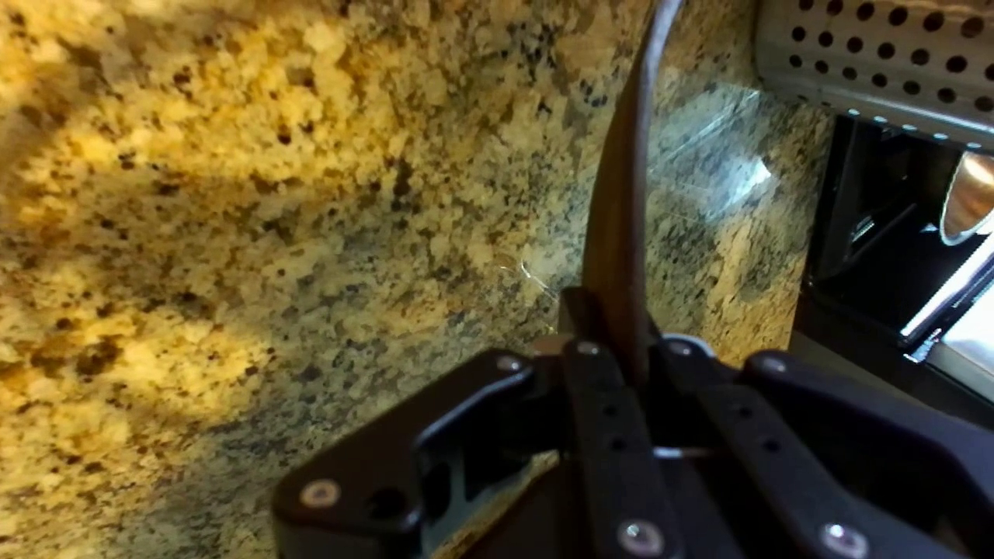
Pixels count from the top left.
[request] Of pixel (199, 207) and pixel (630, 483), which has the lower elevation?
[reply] Of pixel (199, 207) and pixel (630, 483), pixel (199, 207) is lower.
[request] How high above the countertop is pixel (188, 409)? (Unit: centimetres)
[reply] Pixel (188, 409) is 0.0 cm above the countertop.
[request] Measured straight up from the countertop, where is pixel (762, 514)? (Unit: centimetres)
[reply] Measured up from the countertop, pixel (762, 514) is at 18.6 cm.
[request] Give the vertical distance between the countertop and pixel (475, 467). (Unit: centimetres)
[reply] Pixel (475, 467) is 14.1 cm above the countertop.
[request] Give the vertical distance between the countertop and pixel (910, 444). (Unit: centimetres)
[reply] Relative to the countertop, the height of pixel (910, 444) is 19.0 cm.
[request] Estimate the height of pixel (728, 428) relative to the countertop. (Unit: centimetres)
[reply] Relative to the countertop, the height of pixel (728, 428) is 17.3 cm.
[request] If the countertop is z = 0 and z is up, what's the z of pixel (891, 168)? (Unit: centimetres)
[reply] Measured up from the countertop, pixel (891, 168) is at 2.2 cm.
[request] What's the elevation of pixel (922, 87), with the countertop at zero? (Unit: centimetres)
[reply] Pixel (922, 87) is 9.5 cm above the countertop.
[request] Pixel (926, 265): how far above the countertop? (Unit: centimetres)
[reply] Pixel (926, 265) is 6.2 cm above the countertop.
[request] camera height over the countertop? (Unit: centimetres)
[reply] The lens's height over the countertop is 20.4 cm.
